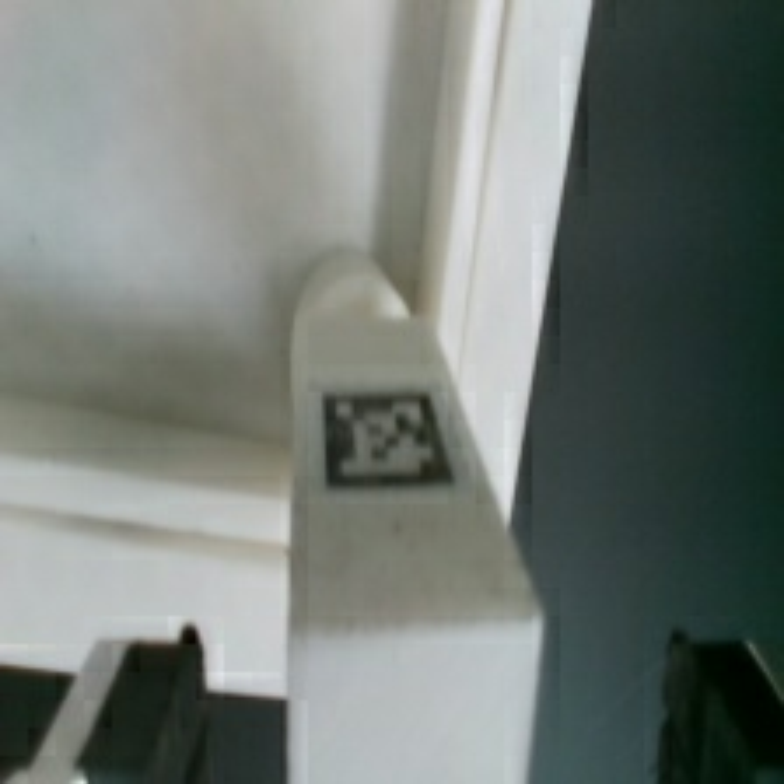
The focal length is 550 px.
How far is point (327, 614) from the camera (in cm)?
6.4
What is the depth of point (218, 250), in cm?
15.0
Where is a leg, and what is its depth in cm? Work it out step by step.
Location: (393, 526)
Edge pixels: (292, 521), (502, 521)
Size in pixels = 502 - 292 = 210 px
True size: about 2.9 cm
Depth = focal length * true size / size in pixels = 550 * 2.9 / 210 = 7.6 cm
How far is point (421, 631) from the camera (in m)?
0.065
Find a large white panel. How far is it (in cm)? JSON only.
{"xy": [176, 246], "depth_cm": 14.8}
